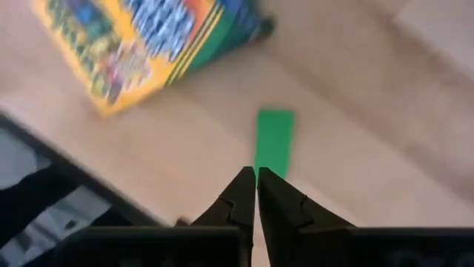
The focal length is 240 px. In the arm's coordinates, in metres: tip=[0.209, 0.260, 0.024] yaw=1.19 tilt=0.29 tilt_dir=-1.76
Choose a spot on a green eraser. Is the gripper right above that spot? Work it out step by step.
Green eraser: at (275, 119)
Going straight down, the gripper lands at: (270, 142)
Gap right in the image ≈ 0.002 m
Gap up in the image ≈ 0.015 m
Image right, in the arm's axes = (cos(yaw), sin(yaw)) = (cos(1.19), sin(1.19)) = (0.372, 0.928)
Image up, in the arm's axes = (-sin(yaw), cos(yaw)) = (-0.928, 0.372)
Move = gap right * image right + gap up * image up = 0.002 * (0.372, 0.928) + 0.015 * (-0.928, 0.372) = (-0.013, 0.007) m
Goal = tip + move = (0.209, 0.260) + (-0.013, 0.007) = (0.196, 0.267) m
Distance to move = sqrt((-0.013)^2 + 0.007^2) = 0.015 m
Lined up (within 0.02 m)? 0.015 < 0.02, so yes
